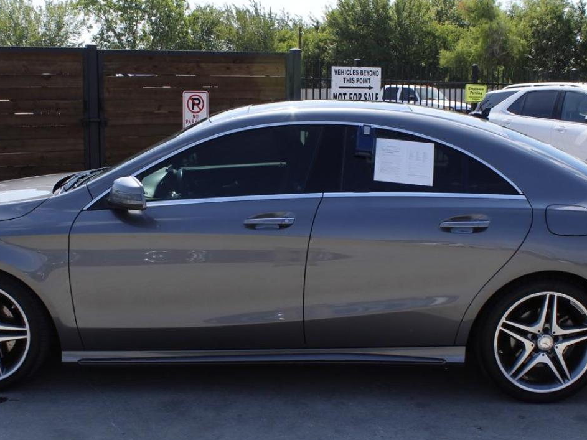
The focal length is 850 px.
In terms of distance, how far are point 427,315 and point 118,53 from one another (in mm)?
6285

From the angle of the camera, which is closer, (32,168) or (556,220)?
(556,220)

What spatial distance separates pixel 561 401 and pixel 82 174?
3267 millimetres

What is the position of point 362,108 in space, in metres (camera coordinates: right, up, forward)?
(0.40, 0.64, 4.93)

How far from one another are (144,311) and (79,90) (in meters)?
5.52

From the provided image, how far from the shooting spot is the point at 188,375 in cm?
516

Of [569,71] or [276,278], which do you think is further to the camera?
[569,71]

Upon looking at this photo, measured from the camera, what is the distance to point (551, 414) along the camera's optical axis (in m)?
4.58

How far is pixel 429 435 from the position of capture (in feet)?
14.1

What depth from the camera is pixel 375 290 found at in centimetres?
458

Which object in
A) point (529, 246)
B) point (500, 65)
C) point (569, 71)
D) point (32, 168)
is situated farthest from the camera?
point (500, 65)

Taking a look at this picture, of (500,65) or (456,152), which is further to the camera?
(500,65)

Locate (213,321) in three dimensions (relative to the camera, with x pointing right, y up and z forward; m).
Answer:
(-0.43, -0.55, 4.62)

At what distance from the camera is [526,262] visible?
451cm

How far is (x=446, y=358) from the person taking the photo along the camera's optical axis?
4.67 metres

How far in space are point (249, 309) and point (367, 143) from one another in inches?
44.2

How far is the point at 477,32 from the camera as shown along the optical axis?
68.2 meters

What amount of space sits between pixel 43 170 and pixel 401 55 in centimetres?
5354

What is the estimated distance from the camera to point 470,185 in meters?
4.67

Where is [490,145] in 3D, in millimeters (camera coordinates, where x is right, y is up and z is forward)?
(1086, 412, 4736)

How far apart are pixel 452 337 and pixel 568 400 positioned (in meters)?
0.78

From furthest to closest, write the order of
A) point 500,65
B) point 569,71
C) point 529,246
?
point 500,65 > point 569,71 > point 529,246

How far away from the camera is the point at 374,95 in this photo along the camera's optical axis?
12114 millimetres
